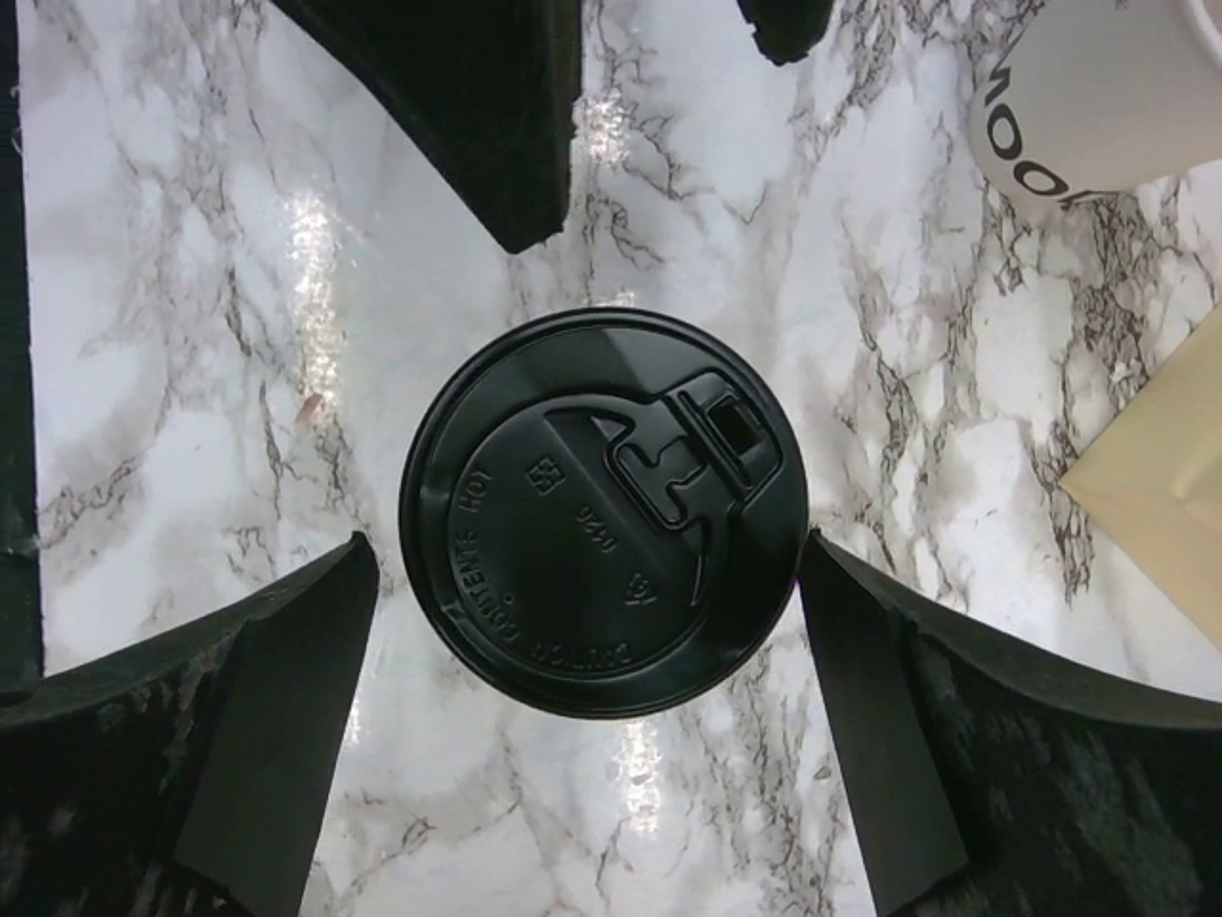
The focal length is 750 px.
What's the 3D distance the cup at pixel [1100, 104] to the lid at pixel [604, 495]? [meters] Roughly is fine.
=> 0.19 meters
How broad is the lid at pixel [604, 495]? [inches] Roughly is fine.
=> 3 inches
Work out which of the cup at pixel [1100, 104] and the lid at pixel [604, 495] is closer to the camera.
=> the lid
